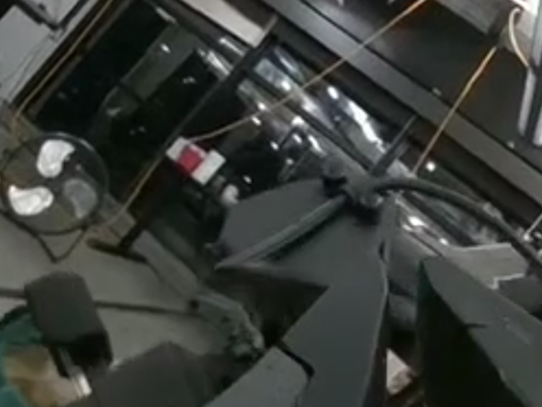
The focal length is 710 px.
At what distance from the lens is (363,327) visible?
0.08m

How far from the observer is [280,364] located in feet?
0.23

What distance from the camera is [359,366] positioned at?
7.0 centimetres

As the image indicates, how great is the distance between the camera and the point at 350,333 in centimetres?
7.8

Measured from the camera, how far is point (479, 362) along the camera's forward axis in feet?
0.24

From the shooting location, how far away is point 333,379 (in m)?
0.07

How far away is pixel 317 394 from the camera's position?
0.211 ft

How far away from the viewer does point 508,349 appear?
0.07 metres

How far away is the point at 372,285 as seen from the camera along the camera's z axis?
0.09 meters

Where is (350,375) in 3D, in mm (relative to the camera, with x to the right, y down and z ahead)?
(8, 16, 68)
